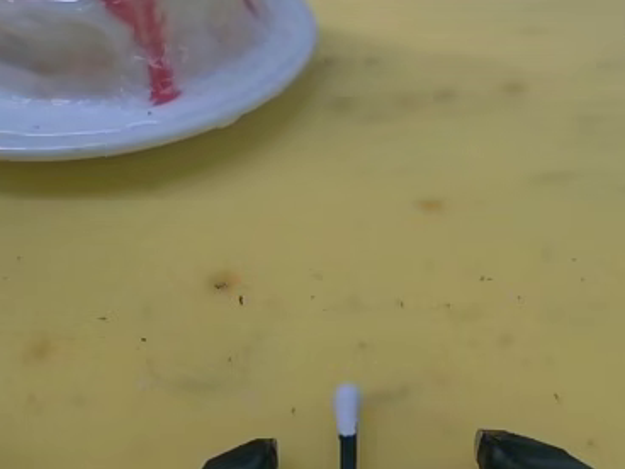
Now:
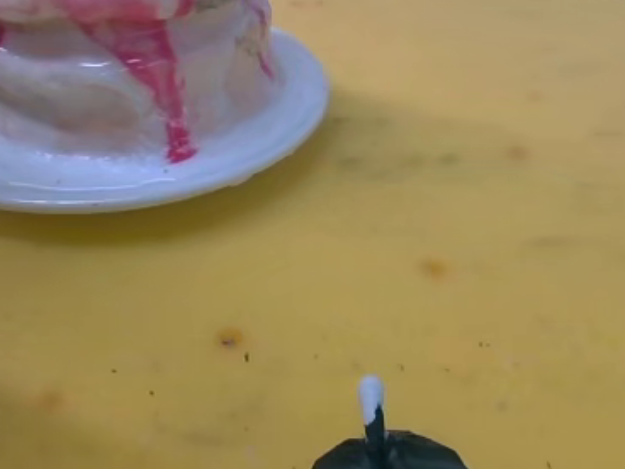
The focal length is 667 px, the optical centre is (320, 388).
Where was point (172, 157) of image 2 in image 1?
[155, 99]
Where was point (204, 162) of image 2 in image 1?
[189, 103]
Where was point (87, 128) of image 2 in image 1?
[64, 69]
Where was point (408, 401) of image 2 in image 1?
[408, 340]
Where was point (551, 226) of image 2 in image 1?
[550, 160]
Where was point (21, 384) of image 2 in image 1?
[7, 335]
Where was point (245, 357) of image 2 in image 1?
[239, 300]
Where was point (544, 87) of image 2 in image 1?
[538, 21]
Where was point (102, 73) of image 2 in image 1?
[78, 9]
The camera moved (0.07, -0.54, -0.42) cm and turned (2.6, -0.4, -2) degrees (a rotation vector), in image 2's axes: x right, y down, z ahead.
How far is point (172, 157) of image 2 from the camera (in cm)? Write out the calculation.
Same point in image 1: (155, 99)
Lens distortion: small
Corrected for the turn = (155, 99) rotated by (-2.6, 0.4, 2) degrees = (172, 129)
Parallax in y = 129 - 157 = -28 px
Pixels from centre = 129 - 388 = -259 px
Depth = (focal length · move down - pixels from centre · move ahead) / parallax = (667 · (-0.54) - (-259) · (-0.42)) / (-28) = (-360.18 - 108.78) / (-28) = -468.96 / (-28) = 16.7 cm
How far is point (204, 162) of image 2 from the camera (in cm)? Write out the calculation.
Same point in image 1: (189, 103)
Lens distortion: small
Corrected for the turn = (189, 103) rotated by (-2.6, 0.4, 2) degrees = (205, 134)
Parallax in y = 134 - 162 = -28 px
Pixels from centre = 134 - 388 = -254 px
Depth = (focal length · move down - pixels from centre · move ahead) / parallax = (667 · (-0.54) - (-254) · (-0.42)) / (-28) = (-360.18 - 106.68) / (-28) = -466.86 / (-28) = 16.7 cm
